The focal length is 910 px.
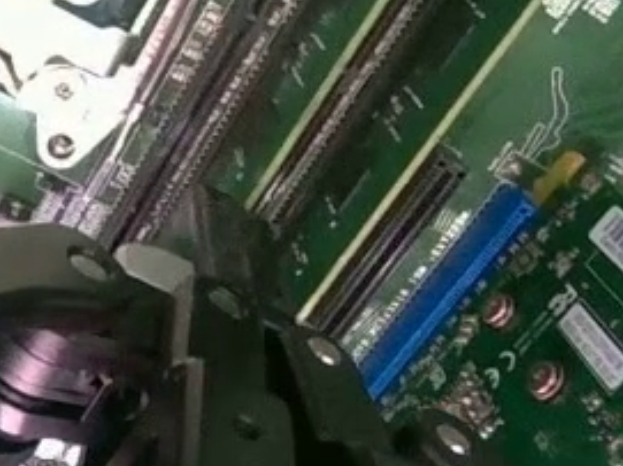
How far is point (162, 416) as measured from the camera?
0.322ft

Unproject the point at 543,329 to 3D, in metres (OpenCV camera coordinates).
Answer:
(0.041, 0.018, 0.172)

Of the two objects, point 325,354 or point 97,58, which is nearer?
point 325,354

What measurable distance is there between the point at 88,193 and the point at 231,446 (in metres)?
0.104

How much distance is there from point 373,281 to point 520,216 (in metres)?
0.032

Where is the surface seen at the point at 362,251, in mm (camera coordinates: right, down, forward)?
(10, 4, 192)

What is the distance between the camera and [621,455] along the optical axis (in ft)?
0.477

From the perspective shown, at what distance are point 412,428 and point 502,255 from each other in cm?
7.1

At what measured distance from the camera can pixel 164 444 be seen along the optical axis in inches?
3.62

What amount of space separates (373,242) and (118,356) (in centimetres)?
8.5

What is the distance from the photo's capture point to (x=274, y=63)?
0.177 meters

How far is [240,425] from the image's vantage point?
0.318ft

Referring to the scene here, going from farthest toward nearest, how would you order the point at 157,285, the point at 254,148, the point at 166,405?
1. the point at 254,148
2. the point at 157,285
3. the point at 166,405

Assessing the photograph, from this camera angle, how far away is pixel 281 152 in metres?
0.176

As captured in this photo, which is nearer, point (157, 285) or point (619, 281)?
point (157, 285)

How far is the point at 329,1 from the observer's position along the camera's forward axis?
0.173 m

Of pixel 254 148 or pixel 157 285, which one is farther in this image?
pixel 254 148

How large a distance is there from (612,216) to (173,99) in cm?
8.2

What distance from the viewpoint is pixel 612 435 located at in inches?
5.83

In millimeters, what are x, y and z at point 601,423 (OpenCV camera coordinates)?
(45, 30, 151)

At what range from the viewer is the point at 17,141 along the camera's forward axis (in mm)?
176

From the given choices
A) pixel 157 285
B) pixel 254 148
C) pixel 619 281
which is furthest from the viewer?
pixel 254 148

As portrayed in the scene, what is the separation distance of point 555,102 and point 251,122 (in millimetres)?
60
